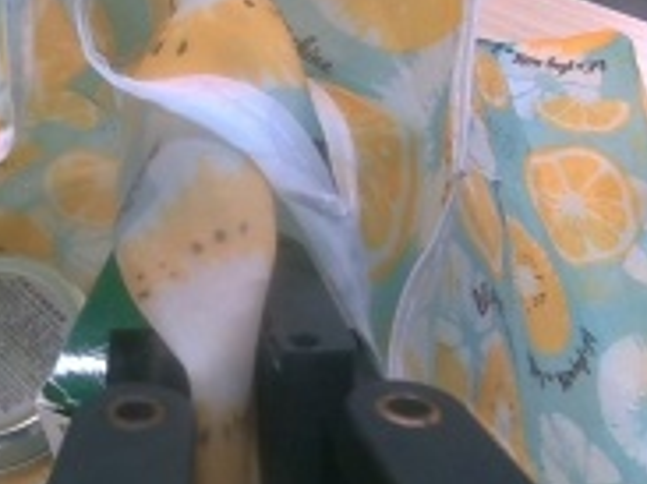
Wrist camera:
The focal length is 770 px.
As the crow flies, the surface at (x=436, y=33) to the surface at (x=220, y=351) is 10.3 cm.
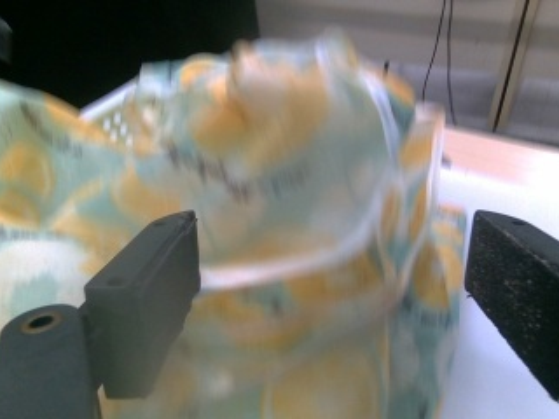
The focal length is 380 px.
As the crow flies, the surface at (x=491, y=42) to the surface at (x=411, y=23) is 29.1 cm.
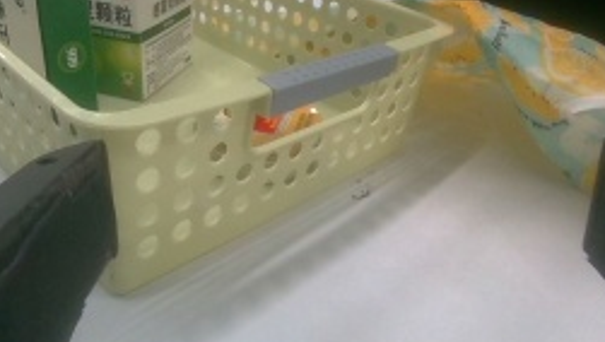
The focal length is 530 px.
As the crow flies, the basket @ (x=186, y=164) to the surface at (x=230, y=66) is 21.8 cm.
